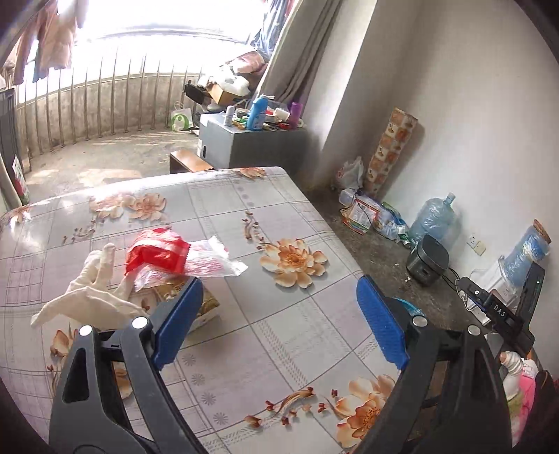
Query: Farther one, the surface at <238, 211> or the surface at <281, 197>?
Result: Between the surface at <238, 211> and the surface at <281, 197>, the more distant from the lens is the surface at <281, 197>.
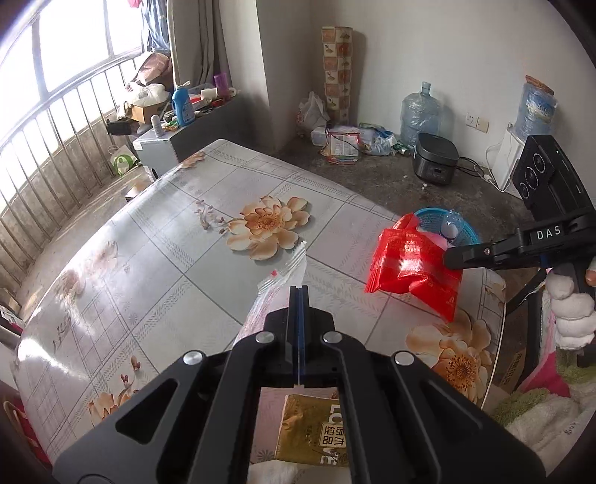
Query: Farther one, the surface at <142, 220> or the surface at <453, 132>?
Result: Between the surface at <142, 220> and the surface at <453, 132>, the more distant from the lens is the surface at <453, 132>.
